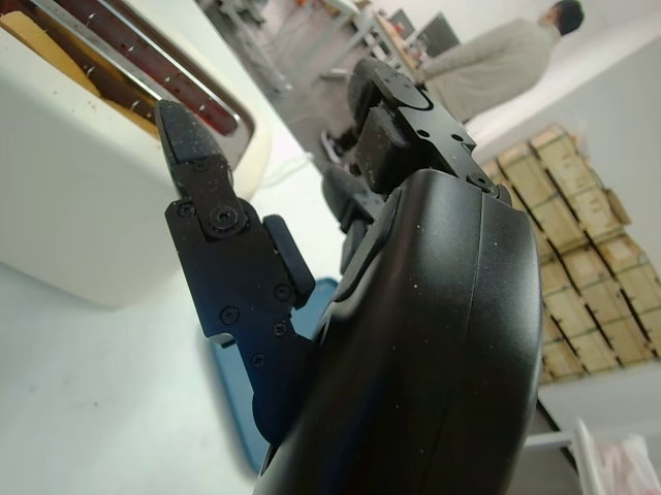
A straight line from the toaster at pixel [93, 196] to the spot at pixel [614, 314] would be 3.88 m long.
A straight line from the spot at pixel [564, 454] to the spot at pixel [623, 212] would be 2.45 m long.
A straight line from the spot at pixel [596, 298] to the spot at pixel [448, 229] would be 3.79 m long.
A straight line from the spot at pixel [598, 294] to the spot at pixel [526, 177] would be 1.26 m long.
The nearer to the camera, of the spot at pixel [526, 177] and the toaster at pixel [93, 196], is the toaster at pixel [93, 196].
